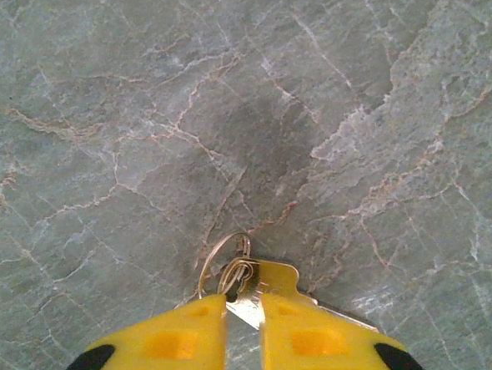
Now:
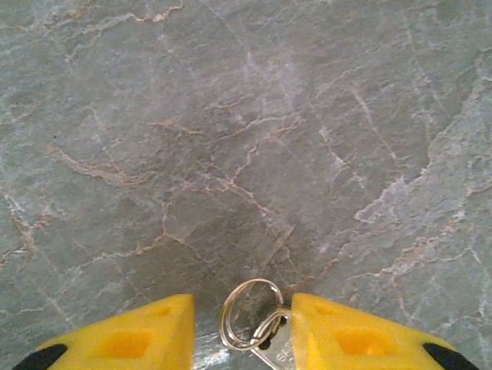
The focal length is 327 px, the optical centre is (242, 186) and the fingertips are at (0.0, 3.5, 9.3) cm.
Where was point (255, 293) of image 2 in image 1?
[212, 240]
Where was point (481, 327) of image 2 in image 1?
[476, 274]
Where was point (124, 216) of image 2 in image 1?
[79, 169]
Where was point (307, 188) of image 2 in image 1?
[254, 127]
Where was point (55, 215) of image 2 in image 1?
[19, 171]
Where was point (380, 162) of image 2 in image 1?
[334, 92]
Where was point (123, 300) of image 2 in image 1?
[87, 249]
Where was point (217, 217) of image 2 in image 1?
[165, 164]
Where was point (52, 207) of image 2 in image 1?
[16, 164]
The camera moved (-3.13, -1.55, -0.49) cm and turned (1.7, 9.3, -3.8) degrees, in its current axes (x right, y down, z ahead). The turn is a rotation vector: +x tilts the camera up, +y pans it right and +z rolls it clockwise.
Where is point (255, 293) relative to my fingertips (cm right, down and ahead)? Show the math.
Match in image 1: (212, 240)
Lens distortion: small
With the camera's turn undone = (212, 240) rotated by (-1.7, -9.3, 3.8) degrees = (153, 248)
Disparity in x = 153 - 255 = -102 px
Pixels from centre = 153 - 242 = -89 px
Depth = (focal length * move right - pixels from centre * move ahead) / disparity = (327 * (-3.13) - (-89) * (-0.49)) / (-102) = (-1023.51 - 43.61) / (-102) = -1067.12 / (-102) = 10.5 cm
Right of the camera = (x - centre x) * depth / focal length = (255 - 242) * 10.5 / 327 = 0.4 cm
Down from the camera = (y - centre y) * depth / focal length = (293 - 186) * 10.5 / 327 = 3.4 cm
Offset = (right, down, depth) - fingertips = (0.4, 3.4, 10.5) - (0.0, 3.5, 9.3) = (0.4, -0.1, 1.2) cm
Between the fingers? maybe
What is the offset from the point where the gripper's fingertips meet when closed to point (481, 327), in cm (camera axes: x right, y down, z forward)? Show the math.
Match in image 1: (476, 274)
Lens distortion: small
With the camera's turn undone = (476, 274) rotated by (-1.7, -9.3, 3.8) degrees = (399, 288)
Disparity in x = 399 - 481 = -82 px
Pixels from centre = 399 - 242 = 157 px
Depth = (focal length * move right - pixels from centre * move ahead) / disparity = (327 * (-3.13) - 157 * (-0.49)) / (-82) = (-1023.51 - (-76.93)) / (-82) = -946.58 / (-82) = 11.5 cm
Right of the camera = (x - centre x) * depth / focal length = (481 - 242) * 11.5 / 327 = 8.4 cm
Down from the camera = (y - centre y) * depth / focal length = (327 - 186) * 11.5 / 327 = 5.0 cm
Offset = (right, down, depth) - fingertips = (8.4, 5.0, 11.5) - (0.0, 3.5, 9.3) = (8.4, 1.5, 2.2) cm
Between the fingers? no
